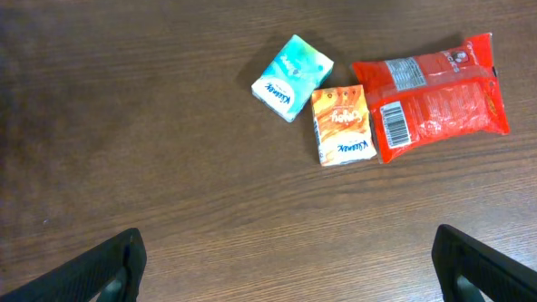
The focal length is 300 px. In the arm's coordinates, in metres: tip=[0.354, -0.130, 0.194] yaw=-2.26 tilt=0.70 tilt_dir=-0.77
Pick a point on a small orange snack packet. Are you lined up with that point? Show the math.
Small orange snack packet: at (339, 105)
Spot straight below the gripper: (275, 223)
Offset right in the image ≈ 0.061 m
Offset up in the image ≈ 0.113 m
Image right, in the arm's axes = (cos(yaw), sin(yaw)) = (cos(-2.26), sin(-2.26)) = (-0.636, -0.772)
Image up, in the arm's axes = (-sin(yaw), cos(yaw)) = (0.772, -0.636)
Move = offset right × image right + offset up × image up = 0.061 × (-0.636, -0.772) + 0.113 × (0.772, -0.636) = (0.048, -0.119) m
Goal = tip + move = (0.354, -0.130) + (0.048, -0.119) = (0.402, -0.249) m
Distance to move = √(0.048² + (-0.119)²) = 0.128 m
Lined up (within 0.02 m)? 0.128 ≥ 0.02, so no
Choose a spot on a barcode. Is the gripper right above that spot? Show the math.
Barcode: at (392, 111)
Spot straight below the gripper: (275, 223)
Offset right in the image ≈ 0.113 m
Offset up in the image ≈ 0.108 m
Image right, in the arm's axes = (cos(yaw), sin(yaw)) = (cos(-2.26), sin(-2.26)) = (-0.636, -0.772)
Image up, in the arm's axes = (-sin(yaw), cos(yaw)) = (0.772, -0.636)
Move = offset right × image right + offset up × image up = 0.113 × (-0.636, -0.772) + 0.108 × (0.772, -0.636) = (0.012, -0.156) m
Goal = tip + move = (0.354, -0.130) + (0.012, -0.156) = (0.366, -0.286) m
Distance to move = √(0.012² + (-0.156)²) = 0.156 m
Lined up (within 0.02 m)? 0.156 ≥ 0.02, so no
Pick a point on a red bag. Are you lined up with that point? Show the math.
Red bag: at (432, 92)
Spot straight below the gripper: (275, 223)
Offset right in the image ≈ 0.154 m
Offset up in the image ≈ 0.129 m
Image right, in the arm's axes = (cos(yaw), sin(yaw)) = (cos(-2.26), sin(-2.26)) = (-0.636, -0.772)
Image up, in the arm's axes = (-sin(yaw), cos(yaw)) = (0.772, -0.636)
Move = offset right × image right + offset up × image up = 0.154 × (-0.636, -0.772) + 0.129 × (0.772, -0.636) = (0.002, -0.201) m
Goal = tip + move = (0.354, -0.130) + (0.002, -0.201) = (0.356, -0.331) m
Distance to move = √(0.002² + (-0.201)²) = 0.201 m
Lined up (within 0.02 m)? 0.201 ≥ 0.02, so no
